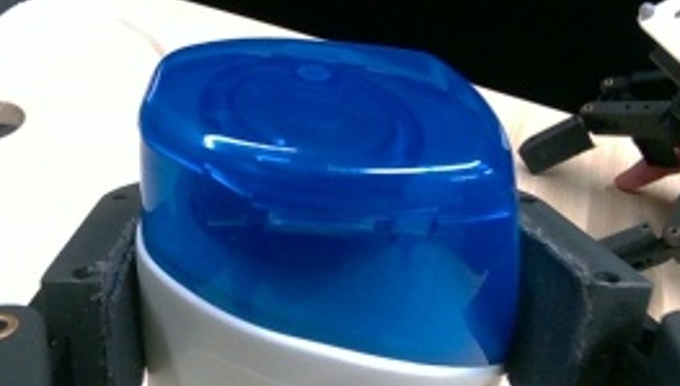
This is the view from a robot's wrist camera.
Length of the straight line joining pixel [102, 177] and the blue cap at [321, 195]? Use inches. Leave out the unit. 10.8
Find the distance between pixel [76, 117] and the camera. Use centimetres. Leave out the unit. 33.8
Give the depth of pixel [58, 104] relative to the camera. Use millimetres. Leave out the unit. 346
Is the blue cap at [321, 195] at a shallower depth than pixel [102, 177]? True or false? true
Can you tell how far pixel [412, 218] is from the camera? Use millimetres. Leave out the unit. 67
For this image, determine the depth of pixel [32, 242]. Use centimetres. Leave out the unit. 25.8
